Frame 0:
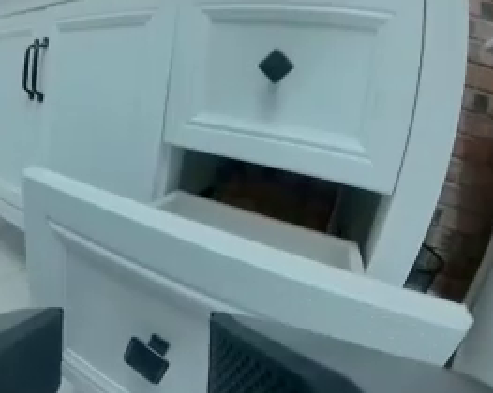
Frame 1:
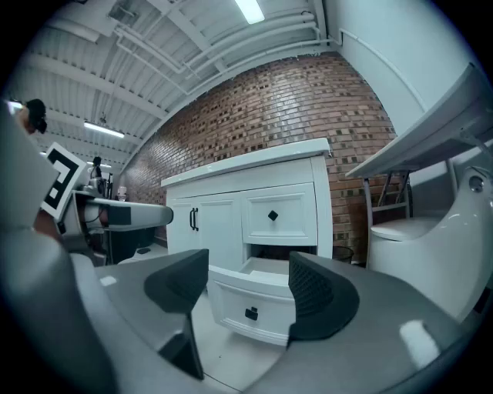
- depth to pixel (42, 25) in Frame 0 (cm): 37.2
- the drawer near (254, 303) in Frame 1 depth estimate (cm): 20.7
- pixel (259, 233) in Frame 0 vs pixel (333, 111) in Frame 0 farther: pixel (259, 233) in Frame 0
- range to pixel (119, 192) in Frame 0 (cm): 40.8
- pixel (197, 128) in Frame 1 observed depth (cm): 142.0
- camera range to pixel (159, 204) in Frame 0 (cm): 38.4
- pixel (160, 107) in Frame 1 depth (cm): 200.7
